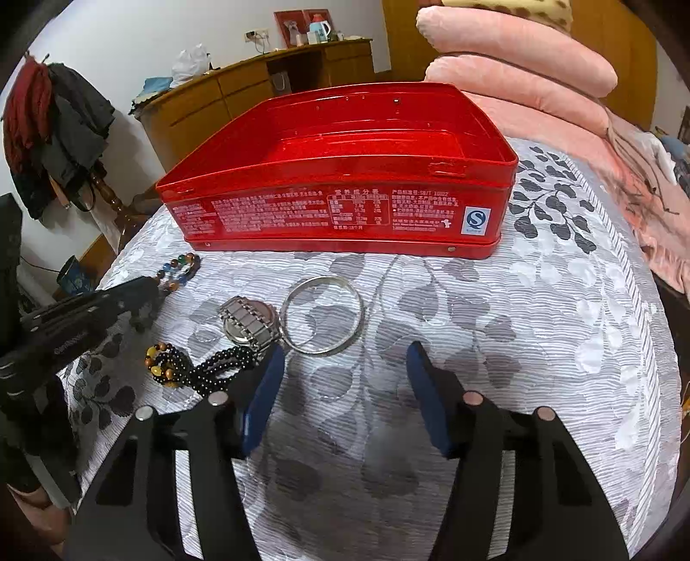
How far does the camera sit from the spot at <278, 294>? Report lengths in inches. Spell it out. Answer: Six inches.
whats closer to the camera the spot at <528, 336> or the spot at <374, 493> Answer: The spot at <374, 493>.
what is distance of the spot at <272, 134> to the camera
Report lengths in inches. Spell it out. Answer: Twelve inches.
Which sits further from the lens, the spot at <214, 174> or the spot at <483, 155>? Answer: The spot at <483, 155>.
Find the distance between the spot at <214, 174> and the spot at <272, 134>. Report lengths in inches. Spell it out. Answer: Nine inches.
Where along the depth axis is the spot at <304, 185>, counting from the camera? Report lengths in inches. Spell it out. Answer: Five inches.
